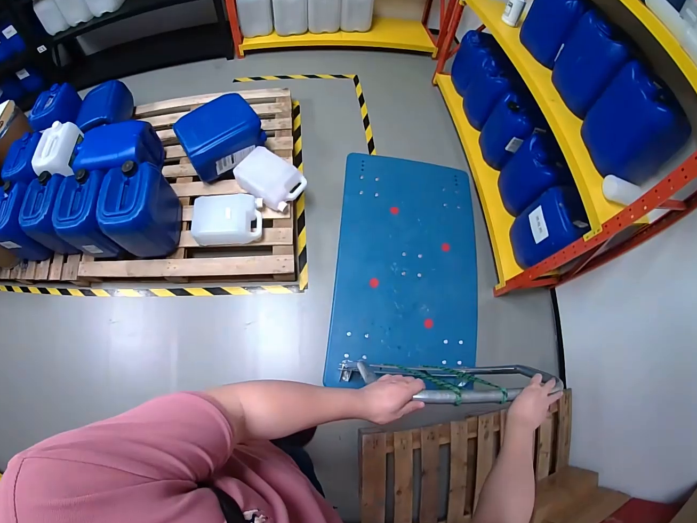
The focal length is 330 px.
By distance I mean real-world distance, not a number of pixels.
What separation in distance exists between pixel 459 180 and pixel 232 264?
119.5 cm

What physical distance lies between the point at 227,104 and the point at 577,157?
60.30 inches

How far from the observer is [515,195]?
150.7cm

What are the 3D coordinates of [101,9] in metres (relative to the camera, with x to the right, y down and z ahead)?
(-1.699, -1.831, 1.301)

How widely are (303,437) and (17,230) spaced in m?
1.720

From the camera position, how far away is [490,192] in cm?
168.4

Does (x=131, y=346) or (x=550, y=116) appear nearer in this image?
(x=550, y=116)

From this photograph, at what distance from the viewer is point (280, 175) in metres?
1.417

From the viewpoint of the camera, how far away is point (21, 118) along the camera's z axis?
43.83 inches

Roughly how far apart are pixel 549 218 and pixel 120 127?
6.752ft

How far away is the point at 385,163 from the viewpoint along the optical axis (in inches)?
61.53

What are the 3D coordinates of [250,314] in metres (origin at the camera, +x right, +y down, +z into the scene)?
(-0.450, 0.250, 1.468)

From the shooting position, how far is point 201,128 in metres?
1.339

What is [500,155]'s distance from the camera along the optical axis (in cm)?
163.3

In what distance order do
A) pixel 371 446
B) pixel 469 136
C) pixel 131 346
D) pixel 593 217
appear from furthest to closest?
pixel 469 136 → pixel 131 346 → pixel 371 446 → pixel 593 217

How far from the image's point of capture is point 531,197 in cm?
137.4

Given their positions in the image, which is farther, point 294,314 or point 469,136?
point 469,136

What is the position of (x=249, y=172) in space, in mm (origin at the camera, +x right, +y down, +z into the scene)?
(-444, -404, 1405)

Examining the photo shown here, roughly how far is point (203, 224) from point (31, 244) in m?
1.048

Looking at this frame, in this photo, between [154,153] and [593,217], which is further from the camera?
[154,153]

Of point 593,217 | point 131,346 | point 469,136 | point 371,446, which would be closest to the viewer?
point 593,217

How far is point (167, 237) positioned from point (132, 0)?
1.985 m

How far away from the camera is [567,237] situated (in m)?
1.132
